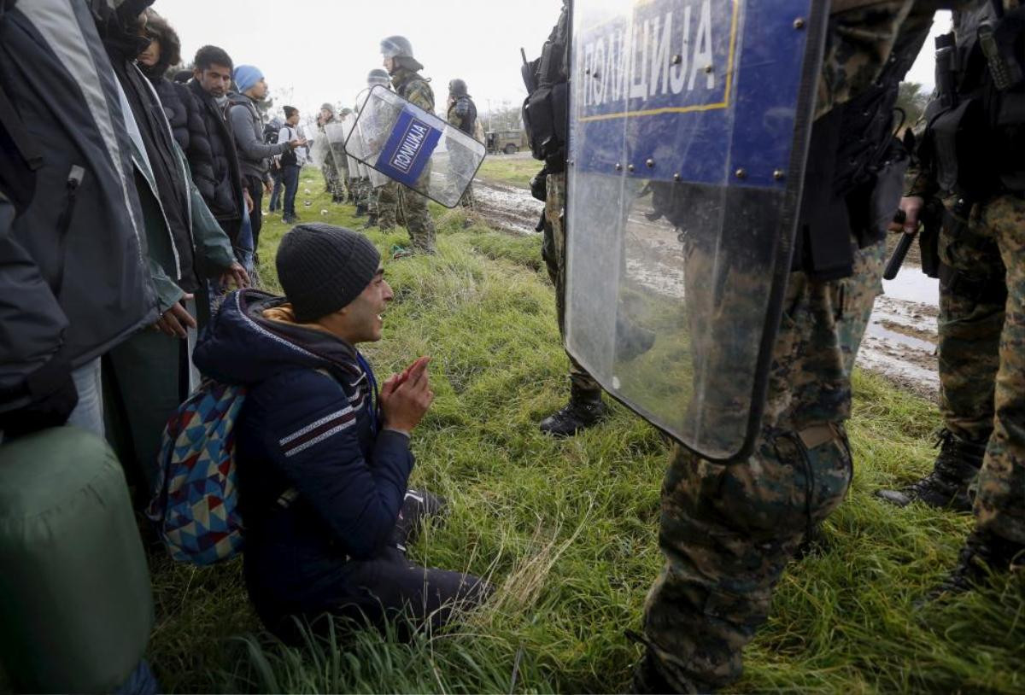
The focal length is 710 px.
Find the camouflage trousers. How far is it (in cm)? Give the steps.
Position in the image: (559, 271)
Endpoints: (547, 175), (582, 393)
Span in the image = sqrt((582 - 547)^2 + (393 - 175)^2) = 221 px
Actual span: about 76.0 cm
Depth = focal length * actual span / span in the image = 710 * 76.0 / 221 = 244.2 cm
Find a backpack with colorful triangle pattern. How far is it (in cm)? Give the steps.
Position in the image: (199, 476)
Endpoints: (193, 563), (207, 381)
Span in the image = sqrt((207 - 193)^2 + (563 - 381)^2) = 183 px
Actual span: about 37.3 cm
Depth = focal length * actual span / span in the image = 710 * 37.3 / 183 = 144.7 cm
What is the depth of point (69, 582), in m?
1.120
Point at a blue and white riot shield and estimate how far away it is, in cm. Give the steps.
Position in the image: (414, 147)
Endpoints: (359, 113), (471, 180)
Span in the image = sqrt((471 - 359)^2 + (180 - 113)^2) = 131 px
Actual span: about 71.8 cm
Depth = focal length * actual span / span in the image = 710 * 71.8 / 131 = 389.1 cm
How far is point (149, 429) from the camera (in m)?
1.920
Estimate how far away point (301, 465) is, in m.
1.400
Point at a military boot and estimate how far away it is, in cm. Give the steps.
Position in the image: (944, 476)
Endpoints: (897, 505), (985, 445)
Span in the image = sqrt((985 - 897)^2 + (505 - 445)^2) = 107 px
Actual span: about 29.0 cm
Depth = focal length * actual span / span in the image = 710 * 29.0 / 107 = 192.4 cm
